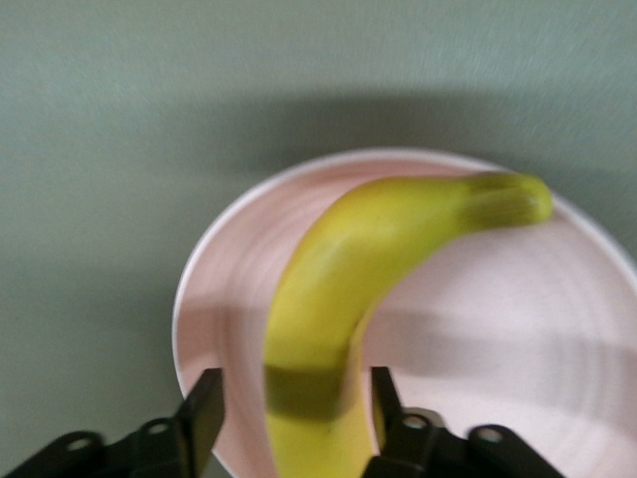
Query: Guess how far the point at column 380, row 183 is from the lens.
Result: 5.4 in
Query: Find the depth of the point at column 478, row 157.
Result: 5.9 in
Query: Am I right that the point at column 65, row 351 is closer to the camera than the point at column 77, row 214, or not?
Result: no
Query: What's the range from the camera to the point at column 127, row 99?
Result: 7.4 in
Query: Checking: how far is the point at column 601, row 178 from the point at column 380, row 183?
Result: 3.2 in
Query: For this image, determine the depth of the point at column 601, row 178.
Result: 5.5 in
